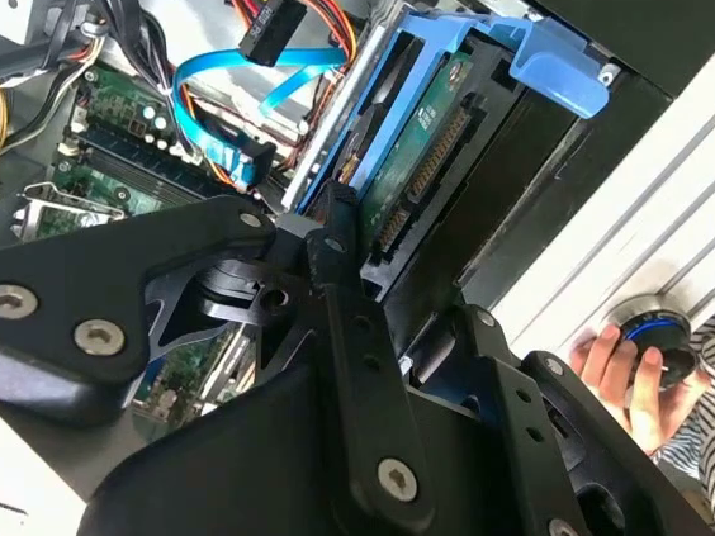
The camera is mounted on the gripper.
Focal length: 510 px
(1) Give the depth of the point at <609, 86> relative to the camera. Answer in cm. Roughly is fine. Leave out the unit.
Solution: 19
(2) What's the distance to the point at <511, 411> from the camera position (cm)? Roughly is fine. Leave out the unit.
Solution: 9
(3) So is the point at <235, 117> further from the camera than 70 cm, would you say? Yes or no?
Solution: No
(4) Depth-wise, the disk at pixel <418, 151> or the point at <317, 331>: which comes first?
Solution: point at <317, 331>
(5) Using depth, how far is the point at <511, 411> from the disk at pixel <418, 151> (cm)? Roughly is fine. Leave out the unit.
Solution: 6
